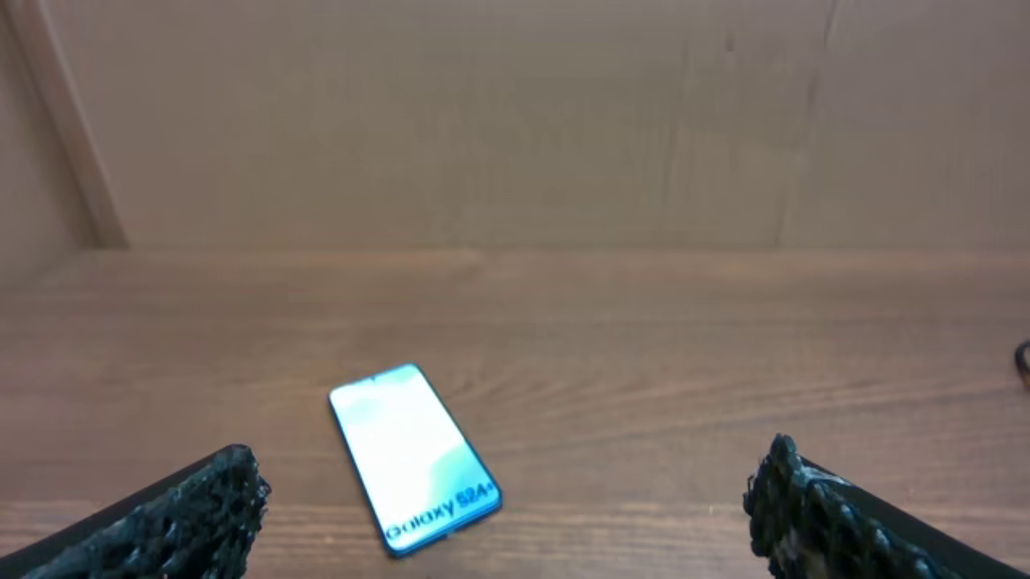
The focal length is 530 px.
Q: Planning a pinch grasp on the phone: how wide is it? A rough figure will do.
A: 7 cm
Q: The phone is how far from the camera? A rough figure will do.
A: 33 cm
